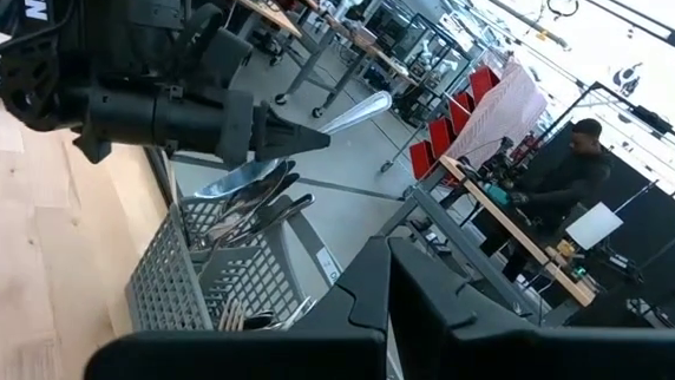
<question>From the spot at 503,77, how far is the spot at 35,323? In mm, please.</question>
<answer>About 3911 mm.</answer>
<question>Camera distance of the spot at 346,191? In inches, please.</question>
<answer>Somewhere near 131.5 in.</answer>
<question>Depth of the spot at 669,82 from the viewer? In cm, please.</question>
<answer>Maybe 314.2 cm.</answer>
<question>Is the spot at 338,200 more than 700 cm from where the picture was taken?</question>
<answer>No</answer>
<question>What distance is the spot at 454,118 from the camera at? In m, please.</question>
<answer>Roughly 3.970 m.</answer>
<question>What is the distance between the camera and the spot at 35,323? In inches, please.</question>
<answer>It's roughly 14.0 in from the lens.</answer>
